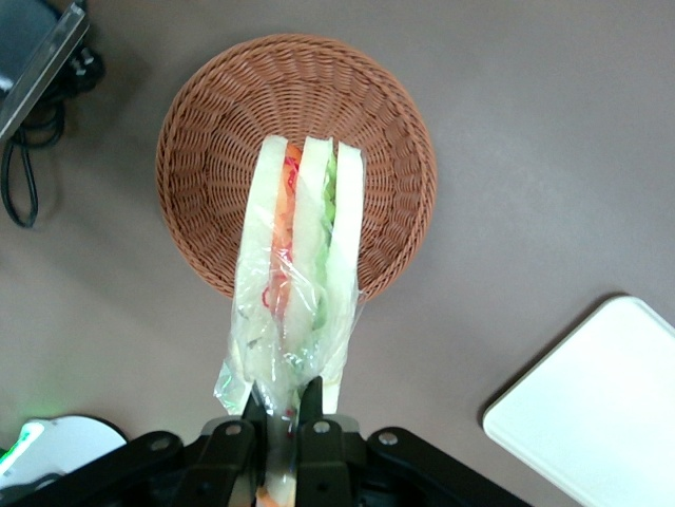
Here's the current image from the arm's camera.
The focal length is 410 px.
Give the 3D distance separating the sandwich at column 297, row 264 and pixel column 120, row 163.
42.0 centimetres
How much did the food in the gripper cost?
Can't tell from the photo
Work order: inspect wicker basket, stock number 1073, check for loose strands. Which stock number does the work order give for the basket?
The work order gives stock number 1073.
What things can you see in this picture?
There's a wrapped sandwich, a round wicker basket, a black gripper, a white rounded board-like object, a white device with a green light, and a metal-edged object with a black cable on a grey surface.
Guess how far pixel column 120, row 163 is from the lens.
48.1 centimetres
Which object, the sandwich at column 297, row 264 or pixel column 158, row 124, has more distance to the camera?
Pixel column 158, row 124
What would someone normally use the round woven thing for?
Holding or serving items
